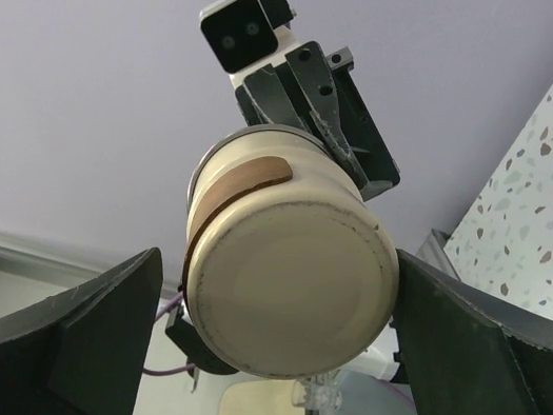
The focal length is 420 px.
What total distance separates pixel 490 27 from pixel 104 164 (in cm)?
67.0

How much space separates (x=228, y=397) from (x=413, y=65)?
248.0 cm

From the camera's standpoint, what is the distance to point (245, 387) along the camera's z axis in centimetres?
263.3

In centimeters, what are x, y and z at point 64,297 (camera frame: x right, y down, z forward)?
(-5.0, 2.1, 9.8)

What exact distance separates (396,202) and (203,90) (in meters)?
0.40

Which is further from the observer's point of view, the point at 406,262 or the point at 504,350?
the point at 406,262

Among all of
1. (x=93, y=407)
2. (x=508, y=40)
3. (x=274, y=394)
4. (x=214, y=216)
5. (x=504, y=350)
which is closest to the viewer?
(x=504, y=350)

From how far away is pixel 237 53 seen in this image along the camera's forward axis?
0.28 meters

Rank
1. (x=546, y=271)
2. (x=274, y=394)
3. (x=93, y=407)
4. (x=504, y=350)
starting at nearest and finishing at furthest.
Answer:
(x=504, y=350) → (x=93, y=407) → (x=546, y=271) → (x=274, y=394)

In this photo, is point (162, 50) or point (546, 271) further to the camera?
point (162, 50)

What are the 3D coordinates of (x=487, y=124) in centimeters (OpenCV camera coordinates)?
(35.6, -14.0, 69.6)

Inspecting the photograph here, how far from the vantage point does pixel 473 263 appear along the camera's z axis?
67.7cm

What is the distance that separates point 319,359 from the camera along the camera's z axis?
131mm

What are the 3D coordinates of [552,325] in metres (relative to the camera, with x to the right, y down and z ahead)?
(0.054, 0.023, 0.080)

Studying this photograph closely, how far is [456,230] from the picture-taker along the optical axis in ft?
2.46

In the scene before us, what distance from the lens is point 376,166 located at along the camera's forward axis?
24.5 cm

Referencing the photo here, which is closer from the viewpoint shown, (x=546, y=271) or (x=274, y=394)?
(x=546, y=271)

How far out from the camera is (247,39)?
0.27m

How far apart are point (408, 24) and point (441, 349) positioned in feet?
2.03

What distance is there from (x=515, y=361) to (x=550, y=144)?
2.095 ft

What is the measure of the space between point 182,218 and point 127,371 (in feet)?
2.31

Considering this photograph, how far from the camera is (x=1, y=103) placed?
26.81 inches

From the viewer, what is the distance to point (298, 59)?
248 mm
